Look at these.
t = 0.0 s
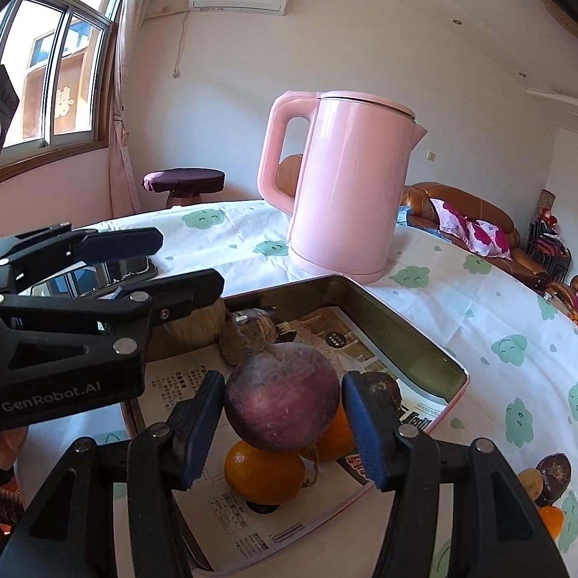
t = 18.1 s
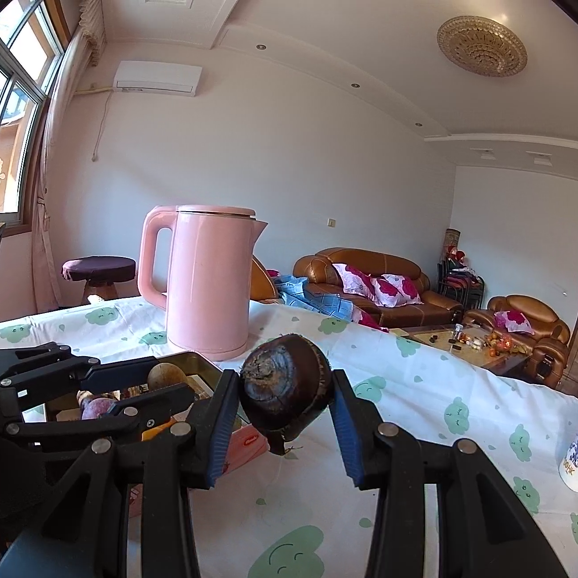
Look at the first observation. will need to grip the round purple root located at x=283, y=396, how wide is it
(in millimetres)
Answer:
44
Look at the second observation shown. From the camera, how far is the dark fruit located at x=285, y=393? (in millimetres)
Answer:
102
